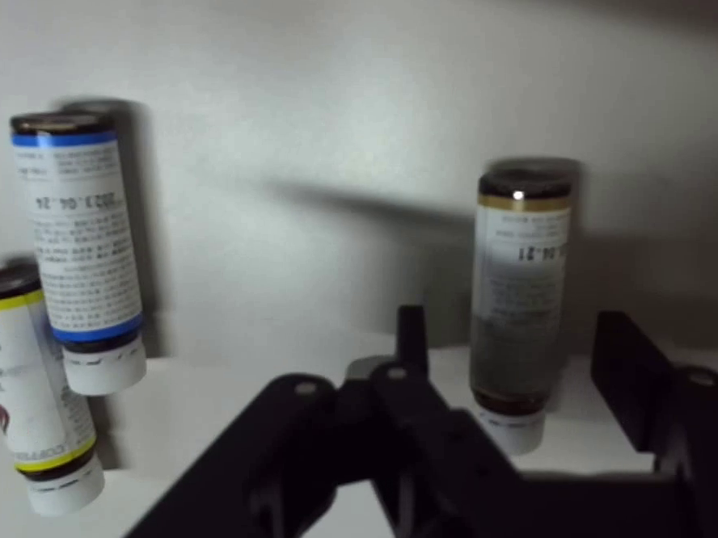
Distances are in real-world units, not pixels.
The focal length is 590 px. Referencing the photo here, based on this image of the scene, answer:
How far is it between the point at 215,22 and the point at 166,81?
2.1 cm

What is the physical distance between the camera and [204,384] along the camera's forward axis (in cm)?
19.9

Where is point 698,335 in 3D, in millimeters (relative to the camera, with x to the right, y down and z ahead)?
(101, 20, 169)

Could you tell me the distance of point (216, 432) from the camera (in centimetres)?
20.5

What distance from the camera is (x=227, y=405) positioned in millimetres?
201

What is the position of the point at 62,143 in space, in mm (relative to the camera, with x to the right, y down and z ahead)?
(-74, -32, 156)

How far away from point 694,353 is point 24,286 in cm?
19.7

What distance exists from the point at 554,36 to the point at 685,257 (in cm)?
7.2

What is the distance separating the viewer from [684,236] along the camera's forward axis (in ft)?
0.528

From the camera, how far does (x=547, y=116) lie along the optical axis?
0.156m

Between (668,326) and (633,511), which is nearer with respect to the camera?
(633,511)

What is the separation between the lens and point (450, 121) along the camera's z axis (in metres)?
0.160

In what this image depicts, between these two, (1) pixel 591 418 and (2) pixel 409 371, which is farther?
(1) pixel 591 418

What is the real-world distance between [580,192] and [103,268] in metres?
0.133

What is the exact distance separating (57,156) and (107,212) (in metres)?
0.019

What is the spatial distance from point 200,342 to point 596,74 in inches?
5.57

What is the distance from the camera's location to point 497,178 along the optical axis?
0.151 m

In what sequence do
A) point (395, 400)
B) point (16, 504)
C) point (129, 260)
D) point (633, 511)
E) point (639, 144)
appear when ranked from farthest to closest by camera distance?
point (16, 504) → point (129, 260) → point (639, 144) → point (395, 400) → point (633, 511)

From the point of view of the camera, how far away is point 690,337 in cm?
17.0

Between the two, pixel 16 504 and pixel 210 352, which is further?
pixel 16 504

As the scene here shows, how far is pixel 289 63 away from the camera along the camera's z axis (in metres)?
0.162

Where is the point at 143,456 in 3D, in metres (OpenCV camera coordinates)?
(-0.075, 0.066, 0.213)

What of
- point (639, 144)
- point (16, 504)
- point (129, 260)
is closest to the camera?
point (639, 144)
